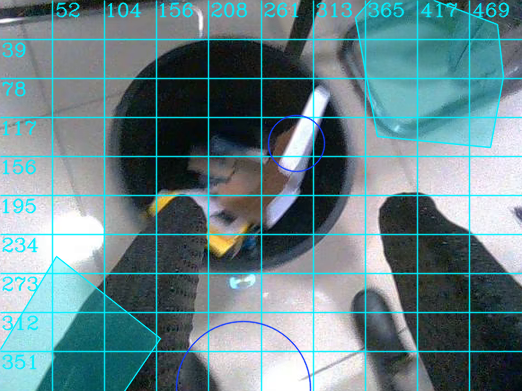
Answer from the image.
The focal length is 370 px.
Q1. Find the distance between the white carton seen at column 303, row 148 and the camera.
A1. 0.364 m

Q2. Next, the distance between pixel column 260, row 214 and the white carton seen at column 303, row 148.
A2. 0.103 m

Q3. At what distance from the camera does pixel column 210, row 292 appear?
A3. 0.585 m

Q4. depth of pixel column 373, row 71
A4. 0.695 m

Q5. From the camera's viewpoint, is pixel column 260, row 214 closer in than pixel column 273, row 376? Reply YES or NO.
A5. YES

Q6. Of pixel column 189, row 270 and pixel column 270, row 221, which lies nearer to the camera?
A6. Pixel column 189, row 270

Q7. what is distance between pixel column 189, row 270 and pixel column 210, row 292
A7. 0.529 m

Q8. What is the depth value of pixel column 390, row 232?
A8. 0.098 m

